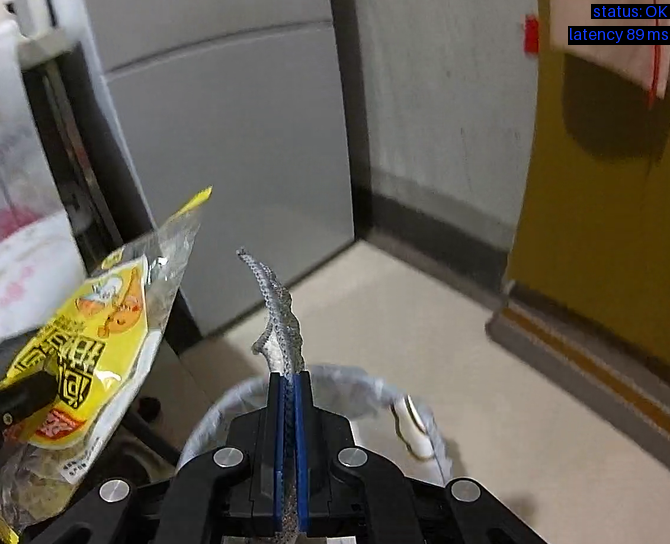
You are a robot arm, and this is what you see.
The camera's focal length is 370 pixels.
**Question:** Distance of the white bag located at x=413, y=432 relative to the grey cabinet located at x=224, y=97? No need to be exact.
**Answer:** Measured point to point, the grey cabinet located at x=224, y=97 and the white bag located at x=413, y=432 are 0.59 m apart.

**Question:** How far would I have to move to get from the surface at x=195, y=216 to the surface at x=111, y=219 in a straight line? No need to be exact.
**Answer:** distance from the surface at x=195, y=216 to the surface at x=111, y=219 is roughly 0.60 m

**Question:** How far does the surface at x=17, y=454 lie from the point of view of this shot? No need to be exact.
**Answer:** As far as I can tell, the surface at x=17, y=454 is 0.11 m from the camera.

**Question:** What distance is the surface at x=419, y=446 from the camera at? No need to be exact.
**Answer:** The range from the camera to the surface at x=419, y=446 is 0.32 m.

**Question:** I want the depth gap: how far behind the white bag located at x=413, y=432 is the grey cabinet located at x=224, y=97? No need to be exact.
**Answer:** Depth-wise, the grey cabinet located at x=224, y=97 exceeds the white bag located at x=413, y=432 by 0.24 m.

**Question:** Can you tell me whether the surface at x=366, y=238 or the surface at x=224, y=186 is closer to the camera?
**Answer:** When the surface at x=366, y=238 and the surface at x=224, y=186 are compared by distance to the camera, the closer is the surface at x=224, y=186.

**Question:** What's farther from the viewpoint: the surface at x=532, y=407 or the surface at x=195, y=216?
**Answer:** Depth comparison of the surface at x=532, y=407 and the surface at x=195, y=216: the farther is the surface at x=532, y=407.

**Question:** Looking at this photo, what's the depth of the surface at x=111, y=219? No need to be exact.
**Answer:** The distance from the camera to the surface at x=111, y=219 comes out to 0.66 m.

